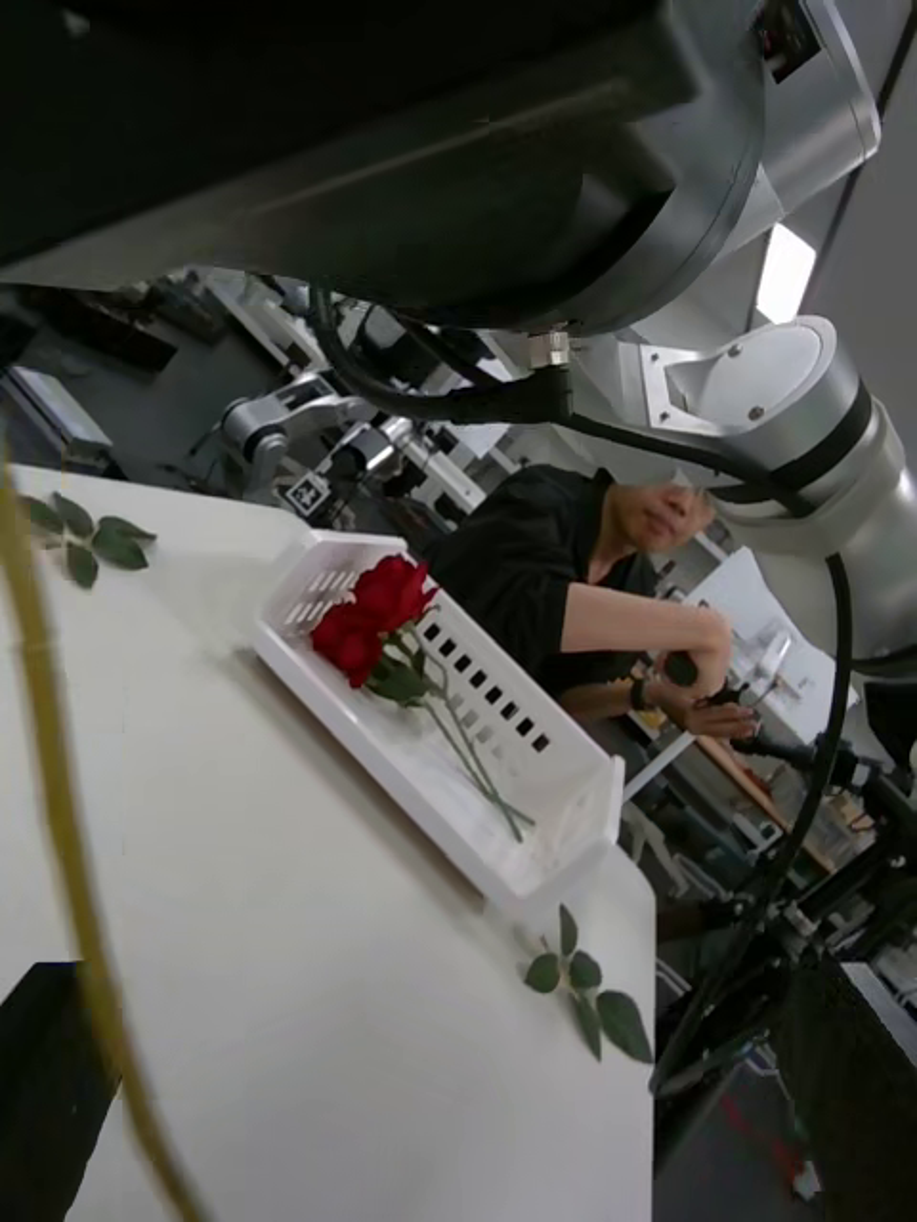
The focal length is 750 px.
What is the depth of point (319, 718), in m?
0.62
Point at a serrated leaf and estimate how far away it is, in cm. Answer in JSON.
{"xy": [621, 1020], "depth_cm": 62.4}
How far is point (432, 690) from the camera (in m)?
0.81
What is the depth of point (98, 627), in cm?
52.9
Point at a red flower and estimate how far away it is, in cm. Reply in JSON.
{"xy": [396, 592], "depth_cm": 70.2}
